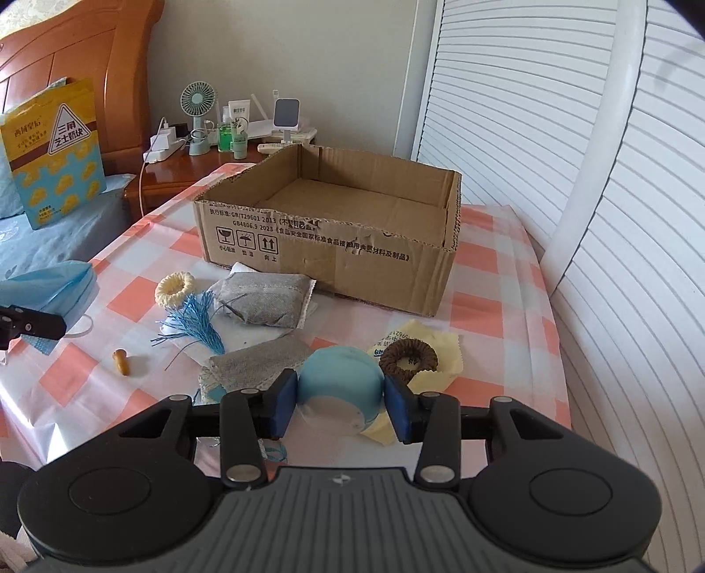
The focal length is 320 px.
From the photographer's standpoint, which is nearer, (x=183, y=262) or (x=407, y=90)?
(x=183, y=262)

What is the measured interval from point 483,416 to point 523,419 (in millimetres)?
13

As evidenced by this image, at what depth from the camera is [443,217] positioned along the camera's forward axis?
443 mm

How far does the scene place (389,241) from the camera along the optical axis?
26.2 centimetres

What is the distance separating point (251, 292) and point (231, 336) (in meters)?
0.046

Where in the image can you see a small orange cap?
(122, 361)

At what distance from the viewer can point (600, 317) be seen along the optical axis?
0.312 m

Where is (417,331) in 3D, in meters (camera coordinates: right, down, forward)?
(0.066, 0.025, 0.284)

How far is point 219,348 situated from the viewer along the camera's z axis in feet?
0.811

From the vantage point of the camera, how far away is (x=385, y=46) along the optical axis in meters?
0.807

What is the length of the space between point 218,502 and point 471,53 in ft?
2.955

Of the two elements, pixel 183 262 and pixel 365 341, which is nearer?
pixel 365 341

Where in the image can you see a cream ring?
[175, 288]

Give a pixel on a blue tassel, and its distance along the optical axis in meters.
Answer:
[195, 323], 0.272 meters

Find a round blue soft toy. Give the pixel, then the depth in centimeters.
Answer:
[339, 385], 11.7 centimeters

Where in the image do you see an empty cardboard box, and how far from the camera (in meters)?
(335, 224), 0.267 meters

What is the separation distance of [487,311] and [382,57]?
94.3cm

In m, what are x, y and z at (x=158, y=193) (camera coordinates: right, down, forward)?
(-0.424, -0.252, 0.647)

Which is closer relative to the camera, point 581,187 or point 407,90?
point 581,187

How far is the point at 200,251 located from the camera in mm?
366

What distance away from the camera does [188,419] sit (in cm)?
8.0

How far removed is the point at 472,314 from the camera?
0.315m

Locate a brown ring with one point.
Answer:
[408, 359]
